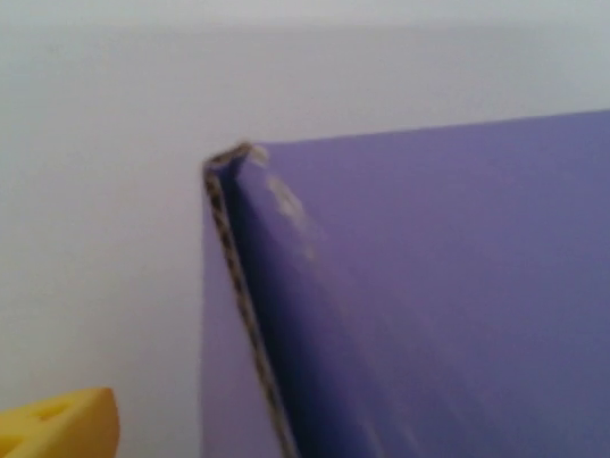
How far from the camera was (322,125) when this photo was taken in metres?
0.14

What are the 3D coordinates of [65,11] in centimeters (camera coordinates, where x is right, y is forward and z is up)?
(-6.7, 12.2, 6.1)

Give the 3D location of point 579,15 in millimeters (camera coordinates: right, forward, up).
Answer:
(119, 201, 92)

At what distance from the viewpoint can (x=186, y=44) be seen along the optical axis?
0.437 feet

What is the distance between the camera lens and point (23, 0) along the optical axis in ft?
0.39

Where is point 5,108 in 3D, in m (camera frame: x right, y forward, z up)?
(-0.078, 0.112, 0.031)

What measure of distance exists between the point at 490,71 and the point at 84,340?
6.64 inches

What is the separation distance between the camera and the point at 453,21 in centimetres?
17.4

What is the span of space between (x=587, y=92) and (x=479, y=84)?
57 millimetres

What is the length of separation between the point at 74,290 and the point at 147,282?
1.8cm

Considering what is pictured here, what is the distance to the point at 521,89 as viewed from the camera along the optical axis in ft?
0.59

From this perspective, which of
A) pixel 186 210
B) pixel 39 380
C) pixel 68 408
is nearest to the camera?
pixel 68 408

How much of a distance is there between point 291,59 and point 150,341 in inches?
3.81

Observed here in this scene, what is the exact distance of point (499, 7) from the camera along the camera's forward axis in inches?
7.26

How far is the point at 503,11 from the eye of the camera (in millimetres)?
185

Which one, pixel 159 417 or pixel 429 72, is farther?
pixel 429 72

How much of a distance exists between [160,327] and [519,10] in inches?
7.30

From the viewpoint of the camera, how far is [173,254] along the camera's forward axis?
4.73 inches

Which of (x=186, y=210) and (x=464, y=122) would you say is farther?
(x=464, y=122)

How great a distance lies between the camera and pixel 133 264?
116mm

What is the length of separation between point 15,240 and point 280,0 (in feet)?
0.36

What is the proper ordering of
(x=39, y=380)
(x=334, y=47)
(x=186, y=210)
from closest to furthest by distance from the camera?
(x=39, y=380) → (x=186, y=210) → (x=334, y=47)

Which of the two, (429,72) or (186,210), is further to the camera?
(429,72)
